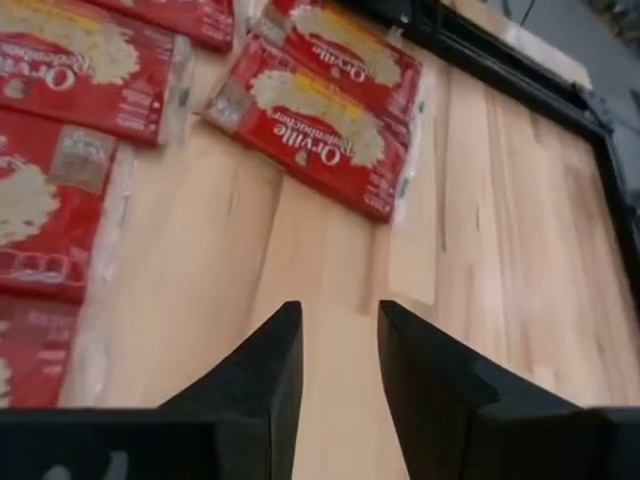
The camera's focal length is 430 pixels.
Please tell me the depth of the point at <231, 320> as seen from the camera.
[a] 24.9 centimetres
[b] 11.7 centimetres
[a] 24.9 centimetres
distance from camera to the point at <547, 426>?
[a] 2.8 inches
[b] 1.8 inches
[b] 1.8 inches
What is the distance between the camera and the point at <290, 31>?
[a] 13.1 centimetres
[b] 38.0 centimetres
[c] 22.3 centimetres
[b] 38.0 centimetres
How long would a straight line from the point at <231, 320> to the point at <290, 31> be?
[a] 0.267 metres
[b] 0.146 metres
[a] 0.267 metres
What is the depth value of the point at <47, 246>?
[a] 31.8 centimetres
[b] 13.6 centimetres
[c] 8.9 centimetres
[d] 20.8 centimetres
[d] 20.8 centimetres
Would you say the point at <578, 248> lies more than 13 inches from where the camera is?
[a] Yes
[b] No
[a] Yes
